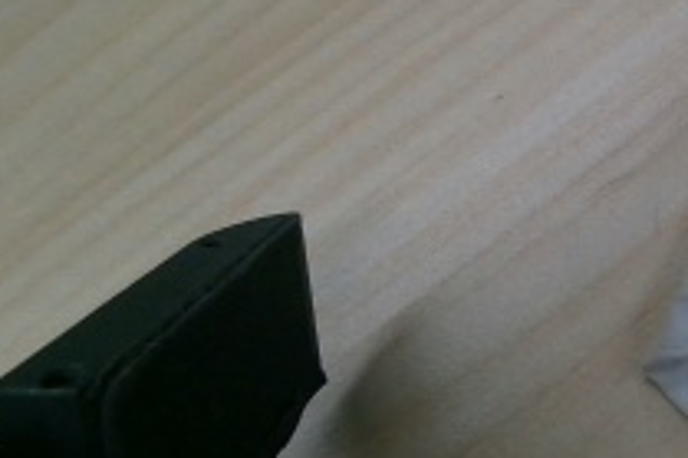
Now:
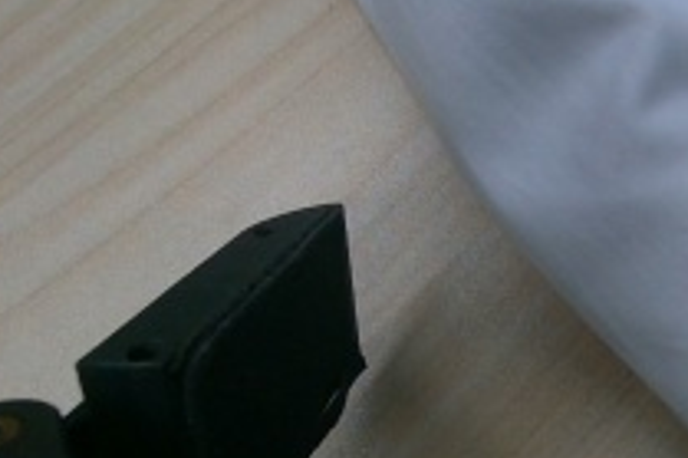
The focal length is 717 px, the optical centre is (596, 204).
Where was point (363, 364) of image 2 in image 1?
on the gripper
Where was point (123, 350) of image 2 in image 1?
on the gripper
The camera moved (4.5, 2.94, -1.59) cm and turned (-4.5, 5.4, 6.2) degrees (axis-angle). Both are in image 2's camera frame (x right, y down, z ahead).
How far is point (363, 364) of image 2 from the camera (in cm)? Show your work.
Same point in image 1: it moves with the camera, so can't triangulate
Depth by eye ≈ 10.2 cm
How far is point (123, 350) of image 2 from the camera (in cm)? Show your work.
Same point in image 1: it moves with the camera, so can't triangulate
Depth by eye ≈ 6.0 cm
